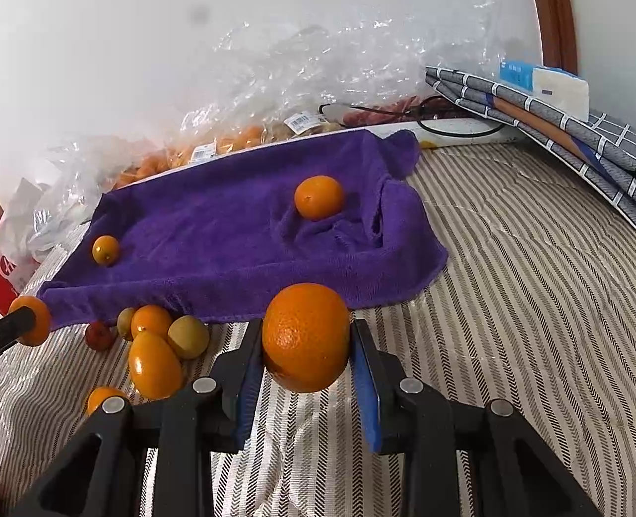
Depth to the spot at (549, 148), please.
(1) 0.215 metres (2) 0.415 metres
1
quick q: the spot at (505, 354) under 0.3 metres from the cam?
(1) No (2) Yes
2
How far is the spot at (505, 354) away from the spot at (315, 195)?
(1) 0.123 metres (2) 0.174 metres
2
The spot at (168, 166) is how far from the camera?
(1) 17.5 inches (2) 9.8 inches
1
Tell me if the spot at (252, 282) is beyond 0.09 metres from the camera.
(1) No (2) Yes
2
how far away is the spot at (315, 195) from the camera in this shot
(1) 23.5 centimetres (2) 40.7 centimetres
1
